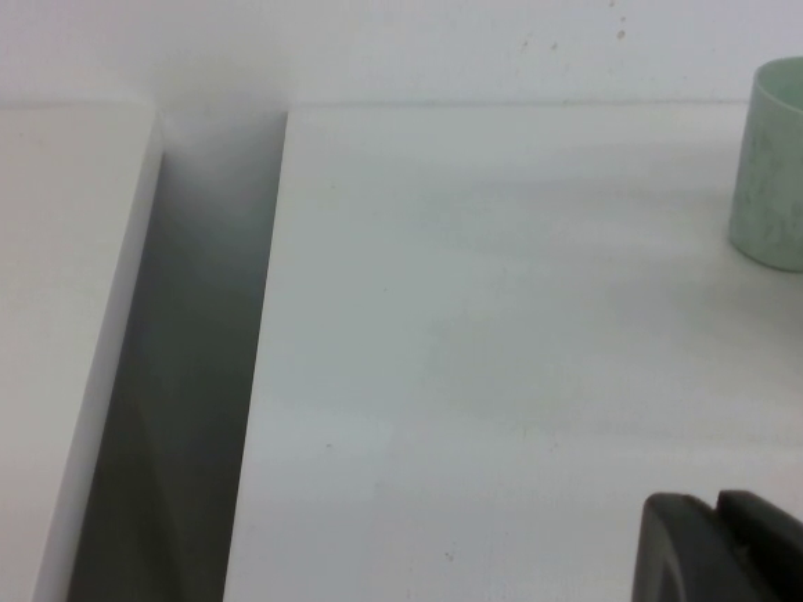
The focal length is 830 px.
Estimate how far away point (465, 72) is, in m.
0.571
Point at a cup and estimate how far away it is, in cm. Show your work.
Position in the image: (778, 208)
Edge pixels: (778, 60), (778, 267)
Span in pixels = 267 - 60 = 207 px
True span: about 10.3 cm
Depth = focal length * true span / span in pixels = 830 * 10.3 / 207 = 41.3 cm
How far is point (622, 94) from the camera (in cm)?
58.6
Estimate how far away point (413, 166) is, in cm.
51.4
